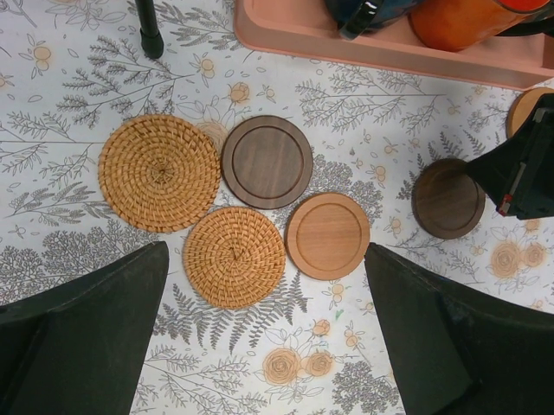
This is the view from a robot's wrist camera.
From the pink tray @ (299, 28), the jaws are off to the left as seen in the photo.
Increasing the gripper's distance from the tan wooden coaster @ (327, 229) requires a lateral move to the left.
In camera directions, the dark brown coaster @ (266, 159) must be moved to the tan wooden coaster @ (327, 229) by 6.2 cm right, 6.8 cm down and 1.7 cm forward.
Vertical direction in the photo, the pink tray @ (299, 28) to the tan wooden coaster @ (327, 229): down.
